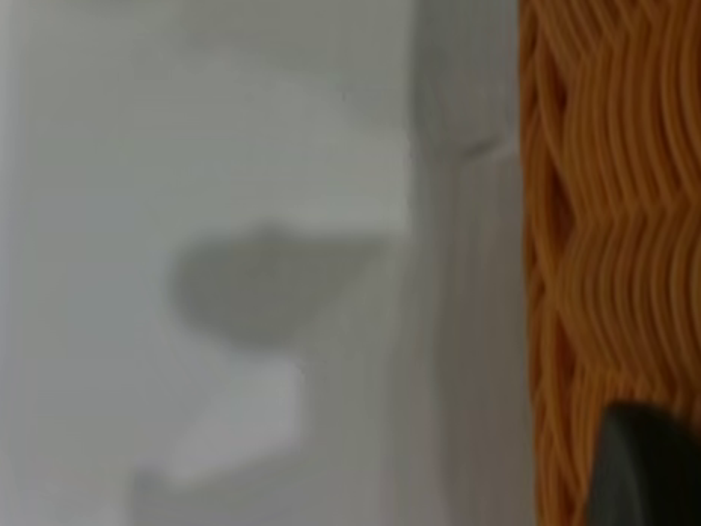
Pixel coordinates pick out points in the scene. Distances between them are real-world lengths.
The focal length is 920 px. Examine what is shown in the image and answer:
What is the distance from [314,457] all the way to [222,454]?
0.026 meters

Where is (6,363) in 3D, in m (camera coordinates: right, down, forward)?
(-0.099, 0.029, 0.267)

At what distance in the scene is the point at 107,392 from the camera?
0.874 ft

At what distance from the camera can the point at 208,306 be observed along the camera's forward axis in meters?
0.267

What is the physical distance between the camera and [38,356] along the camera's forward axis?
0.267 metres

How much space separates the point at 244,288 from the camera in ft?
0.875

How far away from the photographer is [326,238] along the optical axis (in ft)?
0.877

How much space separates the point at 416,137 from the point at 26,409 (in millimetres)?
137

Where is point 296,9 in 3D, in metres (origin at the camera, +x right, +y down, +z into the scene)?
(-0.016, -0.074, 0.270)

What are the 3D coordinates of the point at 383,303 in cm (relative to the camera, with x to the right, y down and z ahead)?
(1.0, 1.2, 26.6)

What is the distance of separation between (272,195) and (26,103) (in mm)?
77

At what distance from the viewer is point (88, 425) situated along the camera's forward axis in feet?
0.873

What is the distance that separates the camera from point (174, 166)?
0.269 m

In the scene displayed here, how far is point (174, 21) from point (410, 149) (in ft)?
0.260

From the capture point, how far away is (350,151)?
0.881ft

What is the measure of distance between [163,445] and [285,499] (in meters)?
0.038

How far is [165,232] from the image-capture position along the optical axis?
0.880 feet

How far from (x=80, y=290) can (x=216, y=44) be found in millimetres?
82
